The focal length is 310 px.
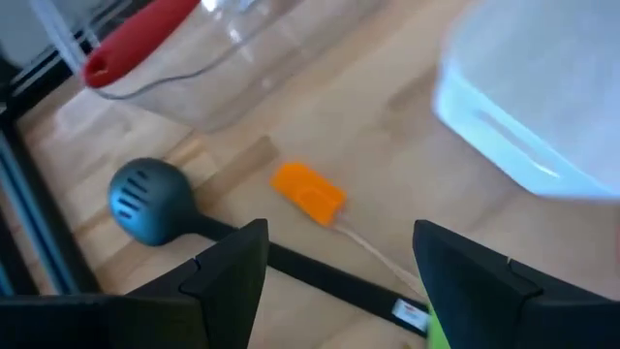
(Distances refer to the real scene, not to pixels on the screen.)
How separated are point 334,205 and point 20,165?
29.6 cm

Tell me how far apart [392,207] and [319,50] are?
152mm

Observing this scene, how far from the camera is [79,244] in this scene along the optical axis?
0.945 feet

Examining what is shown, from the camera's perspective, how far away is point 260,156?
0.273 metres

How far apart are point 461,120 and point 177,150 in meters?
0.239

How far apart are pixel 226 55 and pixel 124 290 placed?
231 millimetres

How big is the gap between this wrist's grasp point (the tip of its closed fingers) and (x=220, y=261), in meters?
0.048

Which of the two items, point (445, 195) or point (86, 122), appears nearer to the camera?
point (445, 195)

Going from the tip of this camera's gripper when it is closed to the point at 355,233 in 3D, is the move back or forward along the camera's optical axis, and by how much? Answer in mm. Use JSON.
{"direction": "forward", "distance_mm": 141}

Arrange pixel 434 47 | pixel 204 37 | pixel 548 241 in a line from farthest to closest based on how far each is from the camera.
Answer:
pixel 204 37 → pixel 434 47 → pixel 548 241

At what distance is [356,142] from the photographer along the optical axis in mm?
262

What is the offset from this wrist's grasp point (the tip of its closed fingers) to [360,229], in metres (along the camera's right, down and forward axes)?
(0.028, 0.022, 0.141)

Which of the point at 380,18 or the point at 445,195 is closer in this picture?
the point at 445,195

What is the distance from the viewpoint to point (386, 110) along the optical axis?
0.859ft

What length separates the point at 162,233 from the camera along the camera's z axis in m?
0.250

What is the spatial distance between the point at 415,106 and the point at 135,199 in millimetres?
243

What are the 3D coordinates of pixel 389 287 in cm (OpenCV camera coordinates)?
(5.9, 8.4, 24.0)

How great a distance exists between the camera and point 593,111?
0.762 feet

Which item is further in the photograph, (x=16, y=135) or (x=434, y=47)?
(x=16, y=135)

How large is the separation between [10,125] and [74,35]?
11.1 cm

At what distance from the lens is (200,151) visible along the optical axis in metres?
0.283

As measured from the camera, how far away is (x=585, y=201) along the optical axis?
228 mm

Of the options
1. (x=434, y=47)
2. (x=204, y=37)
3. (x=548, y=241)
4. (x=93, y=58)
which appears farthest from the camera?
(x=204, y=37)

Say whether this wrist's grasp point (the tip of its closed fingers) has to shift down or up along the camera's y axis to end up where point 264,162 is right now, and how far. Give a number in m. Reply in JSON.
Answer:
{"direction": "up", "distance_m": 0.032}

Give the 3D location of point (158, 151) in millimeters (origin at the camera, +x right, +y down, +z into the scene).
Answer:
(-143, -24, 290)

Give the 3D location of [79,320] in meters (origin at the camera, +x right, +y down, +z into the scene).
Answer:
(-0.027, 0.017, 0.036)

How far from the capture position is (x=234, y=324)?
7.6 cm
